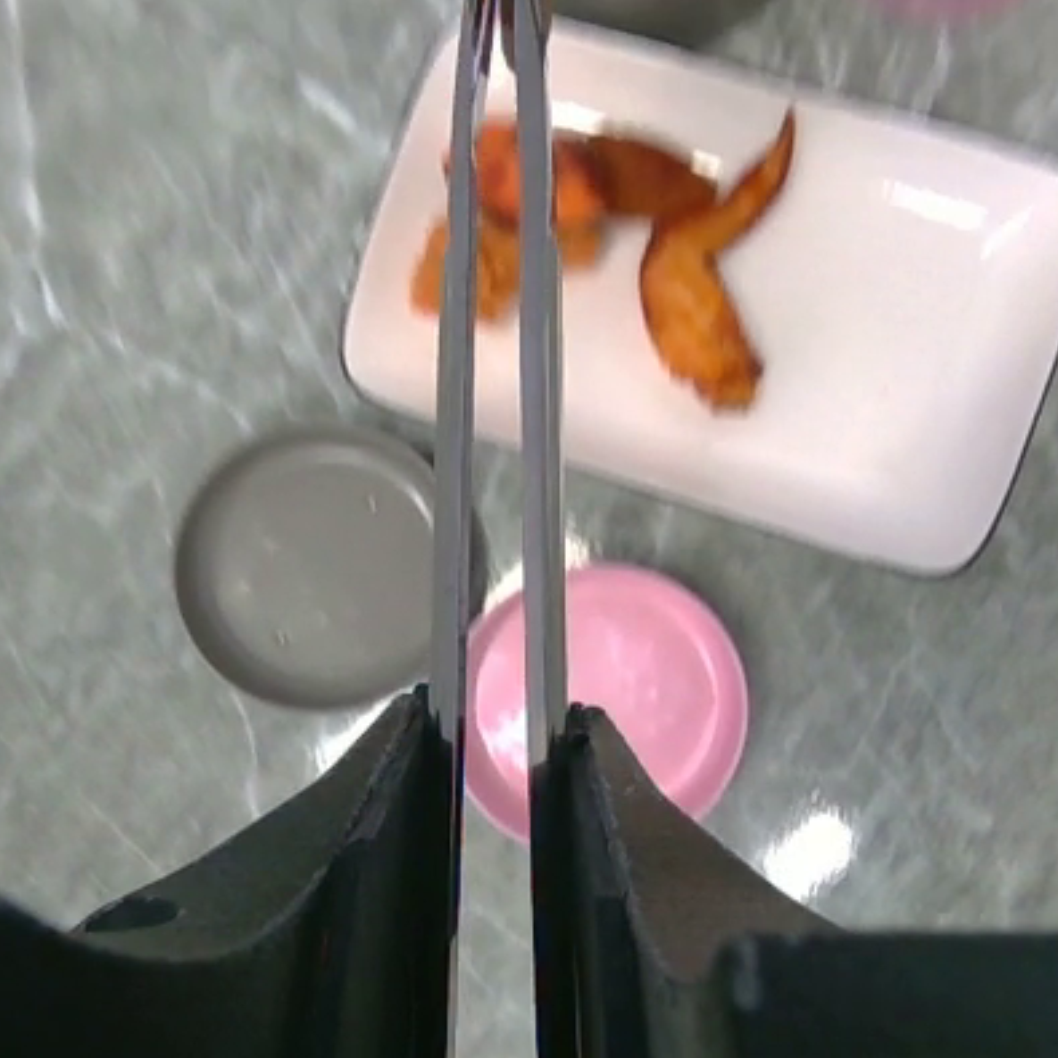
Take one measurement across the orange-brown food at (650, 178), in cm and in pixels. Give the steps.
Actual span ≈ 2.9 cm
Edge pixels: (650, 140), (650, 218)
Apparent span = 218 - 140 = 78 px
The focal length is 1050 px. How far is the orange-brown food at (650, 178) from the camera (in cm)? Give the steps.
Depth = focal length · actual span / apparent span = 1050 · 2.9 / 78 = 39.0 cm
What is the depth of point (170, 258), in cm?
43.5
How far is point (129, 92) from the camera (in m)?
0.43
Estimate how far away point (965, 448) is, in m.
0.38
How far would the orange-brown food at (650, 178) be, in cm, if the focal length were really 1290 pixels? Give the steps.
Depth = focal length · actual span / apparent span = 1290 · 2.9 / 78 = 48.0 cm
